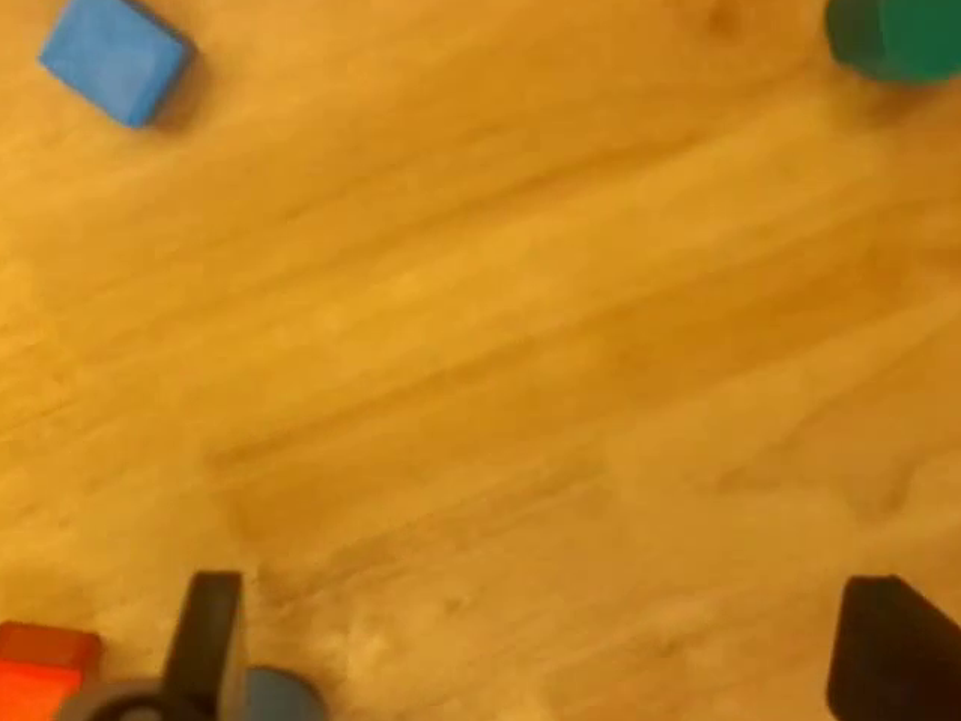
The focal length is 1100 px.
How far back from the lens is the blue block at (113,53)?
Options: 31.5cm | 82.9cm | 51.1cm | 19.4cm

31.5cm

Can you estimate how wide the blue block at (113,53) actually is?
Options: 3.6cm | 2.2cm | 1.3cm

3.6cm

